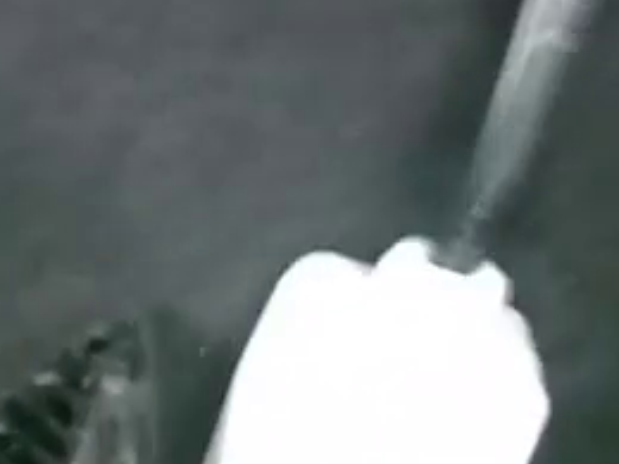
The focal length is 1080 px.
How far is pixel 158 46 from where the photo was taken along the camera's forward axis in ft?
0.37

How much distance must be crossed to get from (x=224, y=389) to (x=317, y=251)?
2.2 cm

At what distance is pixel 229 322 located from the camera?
0.423 ft

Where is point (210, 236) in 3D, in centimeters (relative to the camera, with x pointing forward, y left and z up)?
(12.3, 1.1, -0.1)

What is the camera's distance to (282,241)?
0.12 m

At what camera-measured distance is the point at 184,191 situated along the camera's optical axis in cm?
12.1

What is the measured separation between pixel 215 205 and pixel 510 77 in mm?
35

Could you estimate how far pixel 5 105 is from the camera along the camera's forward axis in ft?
0.38

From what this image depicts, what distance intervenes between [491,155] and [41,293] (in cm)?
5.4

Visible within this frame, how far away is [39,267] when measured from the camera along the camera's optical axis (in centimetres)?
12.5

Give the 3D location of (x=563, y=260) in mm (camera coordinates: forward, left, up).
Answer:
(126, -29, -3)

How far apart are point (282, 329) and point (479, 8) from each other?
0.135 feet

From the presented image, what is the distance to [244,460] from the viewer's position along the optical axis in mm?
118

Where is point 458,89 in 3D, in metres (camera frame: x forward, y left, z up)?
(0.116, -0.016, 0.015)

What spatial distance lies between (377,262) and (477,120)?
0.067ft

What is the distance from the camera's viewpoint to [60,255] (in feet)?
0.41

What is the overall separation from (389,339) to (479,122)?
0.03 m

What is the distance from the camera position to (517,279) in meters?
0.13
